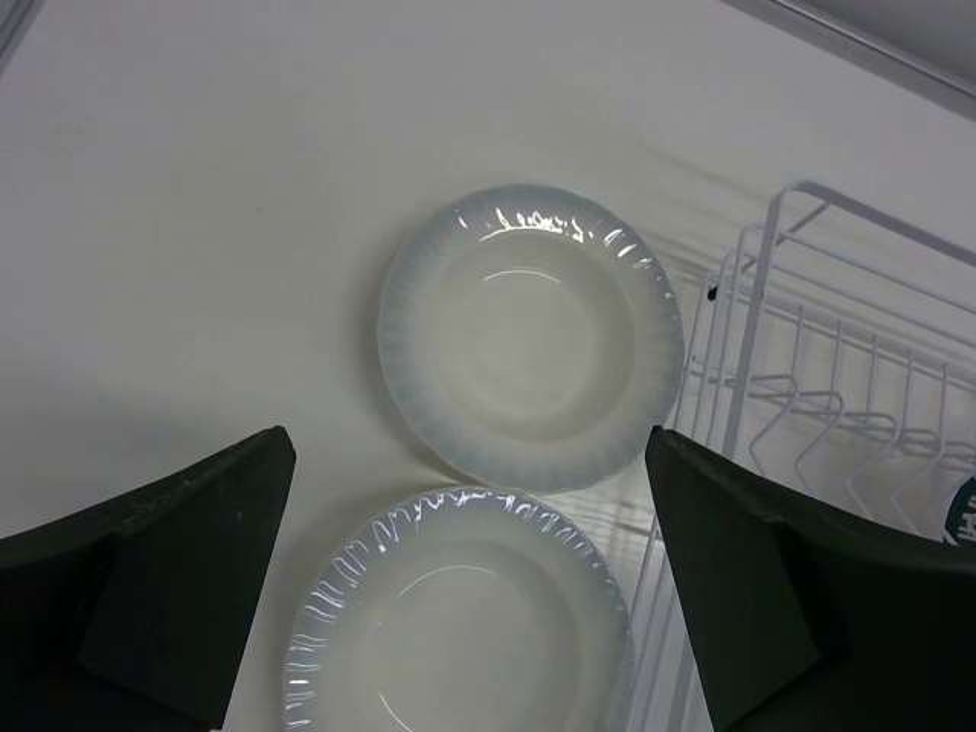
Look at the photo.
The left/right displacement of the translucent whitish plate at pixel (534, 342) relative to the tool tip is 1.3 in right.
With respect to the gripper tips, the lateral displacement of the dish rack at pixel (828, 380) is 9.6 in right.
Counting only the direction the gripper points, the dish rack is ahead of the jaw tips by 6.9 in.
